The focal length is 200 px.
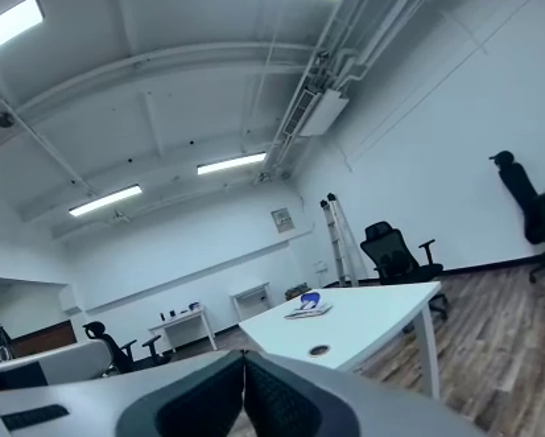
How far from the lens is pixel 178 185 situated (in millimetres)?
3800

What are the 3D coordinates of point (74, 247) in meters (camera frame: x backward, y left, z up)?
(-3.036, 4.216, -0.442)

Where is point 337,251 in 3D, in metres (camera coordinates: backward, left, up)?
(-3.919, -1.301, -0.631)

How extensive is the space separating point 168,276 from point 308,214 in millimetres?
3454

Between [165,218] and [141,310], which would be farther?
[165,218]

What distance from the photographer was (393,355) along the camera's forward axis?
4.026 feet

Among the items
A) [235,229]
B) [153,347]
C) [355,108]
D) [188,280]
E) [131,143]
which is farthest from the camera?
[235,229]

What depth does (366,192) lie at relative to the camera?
10.633ft

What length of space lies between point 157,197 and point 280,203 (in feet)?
8.943

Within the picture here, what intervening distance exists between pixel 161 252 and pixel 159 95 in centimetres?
286.3

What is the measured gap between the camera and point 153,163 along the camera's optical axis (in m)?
2.920

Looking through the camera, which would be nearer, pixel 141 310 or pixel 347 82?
pixel 347 82

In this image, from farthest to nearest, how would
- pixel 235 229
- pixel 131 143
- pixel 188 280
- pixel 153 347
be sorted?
pixel 235 229, pixel 188 280, pixel 131 143, pixel 153 347

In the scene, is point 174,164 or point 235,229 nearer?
point 174,164

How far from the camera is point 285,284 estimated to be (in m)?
4.263

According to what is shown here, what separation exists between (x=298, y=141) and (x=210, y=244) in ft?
9.191

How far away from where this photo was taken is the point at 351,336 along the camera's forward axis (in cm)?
49.2

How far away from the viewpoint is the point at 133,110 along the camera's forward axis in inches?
82.45

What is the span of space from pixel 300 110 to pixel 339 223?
2.103 metres

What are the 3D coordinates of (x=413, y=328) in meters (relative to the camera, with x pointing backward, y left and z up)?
(-1.494, -1.339, -0.935)

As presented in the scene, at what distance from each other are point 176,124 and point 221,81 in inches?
35.32

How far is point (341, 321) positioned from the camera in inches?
24.49

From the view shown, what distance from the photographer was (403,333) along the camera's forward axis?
150.1 centimetres
